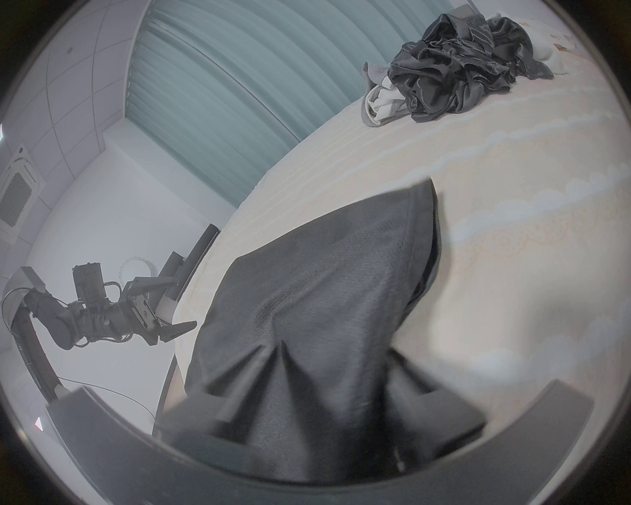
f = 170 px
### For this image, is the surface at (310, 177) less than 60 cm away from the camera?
Yes

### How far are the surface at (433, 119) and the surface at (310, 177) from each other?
Roughly 255 mm

